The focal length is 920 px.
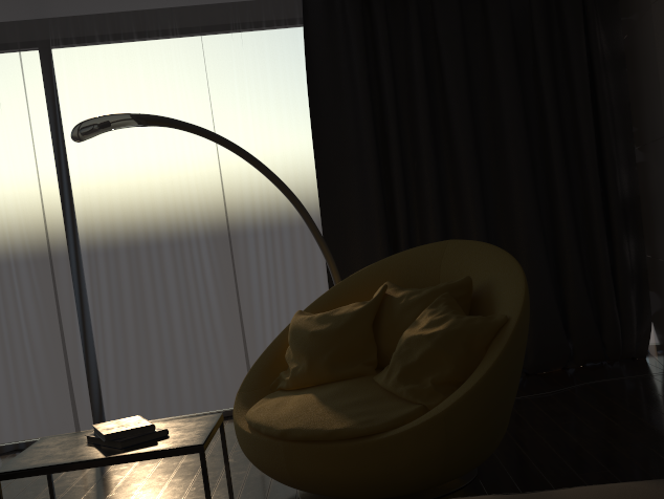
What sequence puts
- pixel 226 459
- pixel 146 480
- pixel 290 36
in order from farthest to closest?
pixel 290 36 > pixel 146 480 > pixel 226 459

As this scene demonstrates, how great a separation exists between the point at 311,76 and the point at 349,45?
296 millimetres

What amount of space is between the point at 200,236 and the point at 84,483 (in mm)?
1760

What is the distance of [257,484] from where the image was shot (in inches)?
169

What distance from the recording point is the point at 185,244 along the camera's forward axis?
5.95 meters

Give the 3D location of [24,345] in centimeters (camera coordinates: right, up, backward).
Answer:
(-190, -60, -588)

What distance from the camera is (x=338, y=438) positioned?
3.49 meters

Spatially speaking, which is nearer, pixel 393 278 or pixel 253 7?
pixel 393 278

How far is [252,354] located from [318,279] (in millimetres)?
645

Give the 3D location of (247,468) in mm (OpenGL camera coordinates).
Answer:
(-418, -1088, -4617)

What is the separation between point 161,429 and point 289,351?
1.53 m

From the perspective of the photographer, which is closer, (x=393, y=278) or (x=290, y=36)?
(x=393, y=278)

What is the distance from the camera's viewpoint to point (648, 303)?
5911 millimetres

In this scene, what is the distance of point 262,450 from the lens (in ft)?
12.5

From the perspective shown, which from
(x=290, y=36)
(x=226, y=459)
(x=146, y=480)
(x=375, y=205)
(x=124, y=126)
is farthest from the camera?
(x=290, y=36)

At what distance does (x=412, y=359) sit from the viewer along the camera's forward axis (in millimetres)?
3663

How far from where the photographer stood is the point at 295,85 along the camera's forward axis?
5990 mm

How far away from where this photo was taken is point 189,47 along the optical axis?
5922 mm

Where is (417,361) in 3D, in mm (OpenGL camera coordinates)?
(339, -443, -3635)

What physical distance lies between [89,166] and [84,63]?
0.64m

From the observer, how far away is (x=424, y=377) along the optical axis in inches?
142

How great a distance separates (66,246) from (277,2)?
2.04 meters
